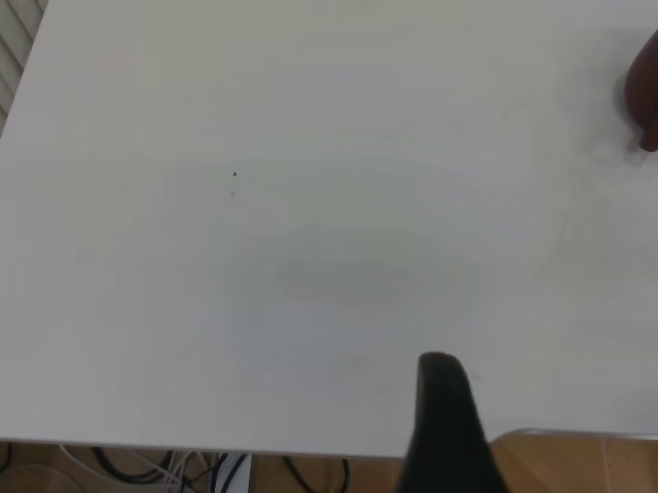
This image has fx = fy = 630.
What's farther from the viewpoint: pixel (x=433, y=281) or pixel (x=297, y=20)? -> pixel (x=297, y=20)
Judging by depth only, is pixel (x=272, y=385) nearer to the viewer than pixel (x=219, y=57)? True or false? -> true
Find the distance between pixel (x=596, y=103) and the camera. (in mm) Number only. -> 584
